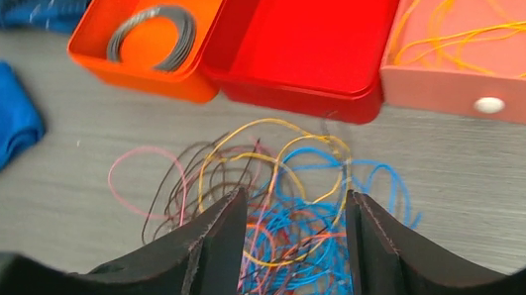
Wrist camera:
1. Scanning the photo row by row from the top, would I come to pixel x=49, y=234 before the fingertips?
Nope.
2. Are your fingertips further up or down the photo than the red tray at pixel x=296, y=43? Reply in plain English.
In the photo, the fingertips appear further down.
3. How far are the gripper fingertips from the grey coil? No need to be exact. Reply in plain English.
From the fingertips, the distance to the grey coil comes to 433 millimeters.
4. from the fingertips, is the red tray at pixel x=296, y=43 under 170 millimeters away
nope
